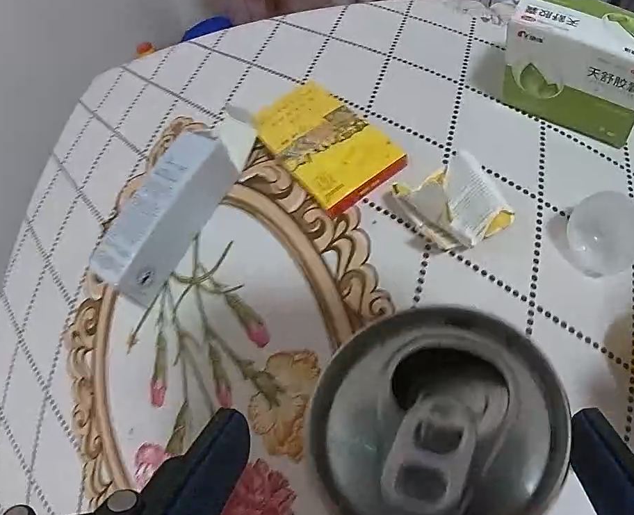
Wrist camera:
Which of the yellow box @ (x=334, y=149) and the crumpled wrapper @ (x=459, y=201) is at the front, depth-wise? The crumpled wrapper is closer.
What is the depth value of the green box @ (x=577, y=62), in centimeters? Maybe 17.9 centimeters.
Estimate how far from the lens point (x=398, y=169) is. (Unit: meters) Point (x=398, y=169) sits about 0.233 meters away.
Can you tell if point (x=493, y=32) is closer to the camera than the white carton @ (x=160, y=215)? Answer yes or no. no
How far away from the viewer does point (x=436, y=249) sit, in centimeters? 20.9 centimeters from the camera.
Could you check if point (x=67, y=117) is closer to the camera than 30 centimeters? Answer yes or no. no
